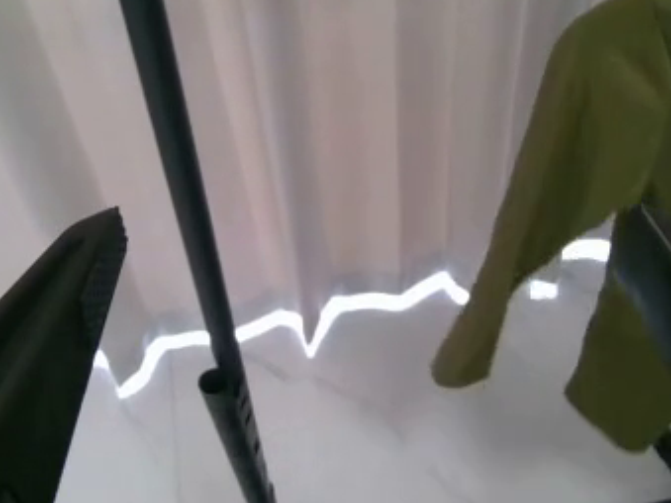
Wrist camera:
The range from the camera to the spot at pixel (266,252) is 1295 millimeters.
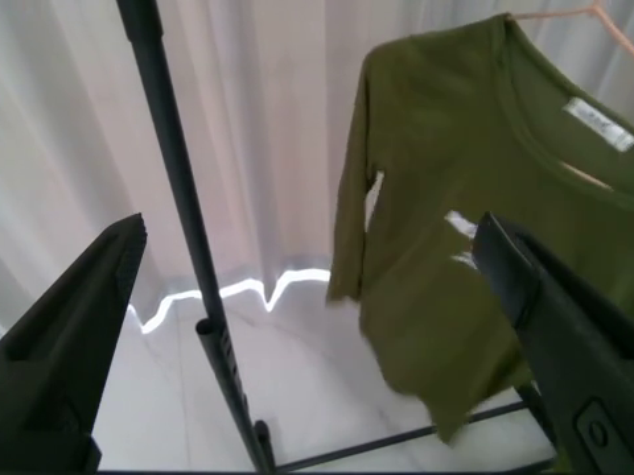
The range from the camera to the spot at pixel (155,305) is 1321 millimeters.
